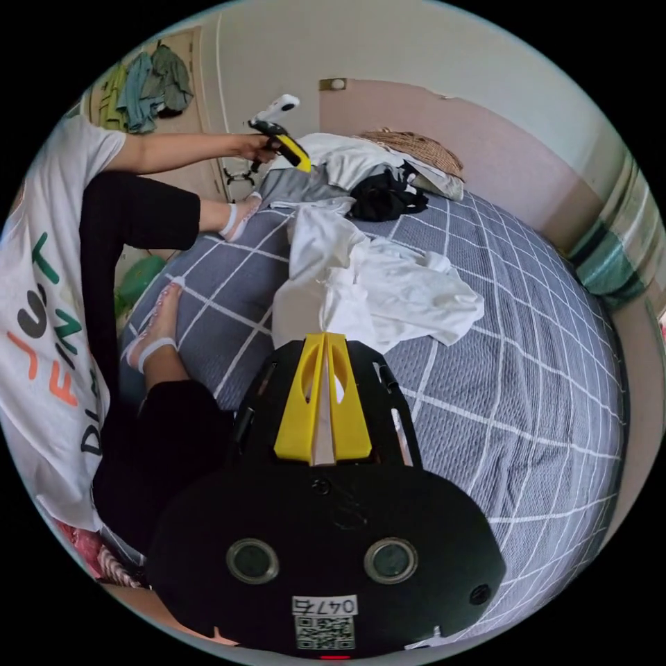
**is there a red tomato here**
no

